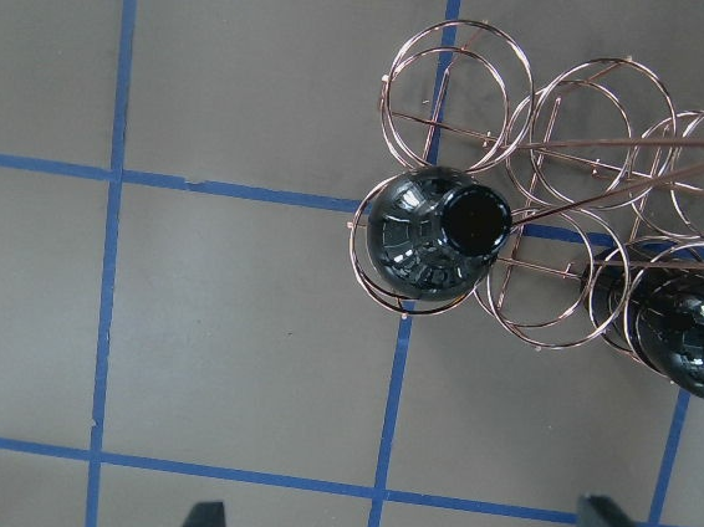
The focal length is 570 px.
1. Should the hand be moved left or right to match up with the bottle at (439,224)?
right
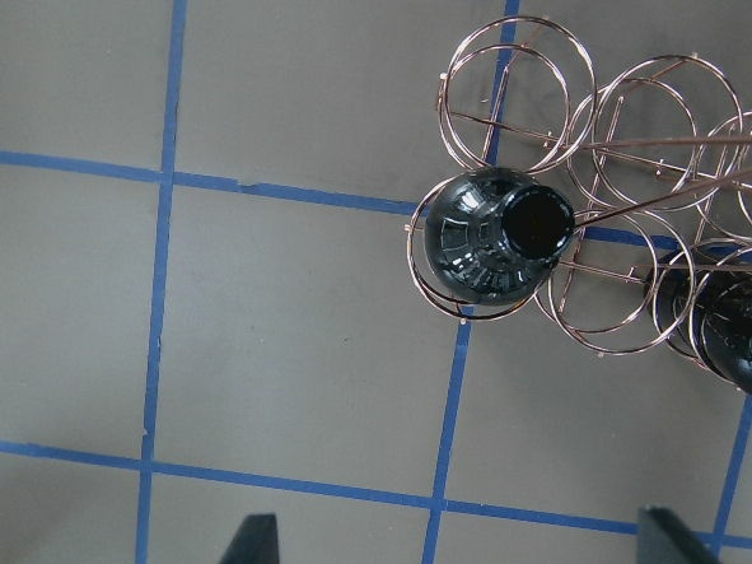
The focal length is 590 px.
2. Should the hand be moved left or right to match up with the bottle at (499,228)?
right
